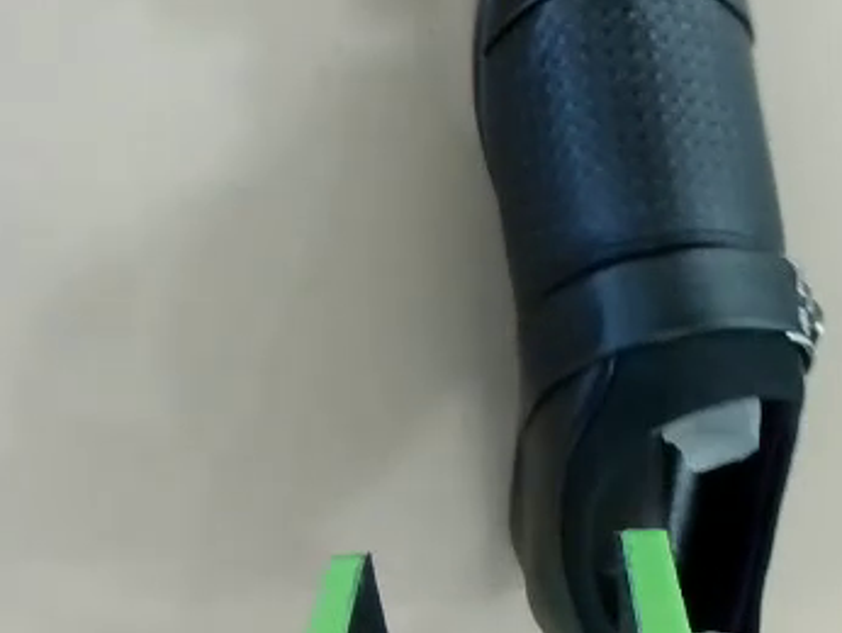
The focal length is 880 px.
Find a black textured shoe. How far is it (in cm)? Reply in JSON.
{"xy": [668, 312], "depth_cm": 20.8}
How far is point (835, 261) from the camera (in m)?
0.318
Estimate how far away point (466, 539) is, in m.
0.309
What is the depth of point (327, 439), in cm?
28.4
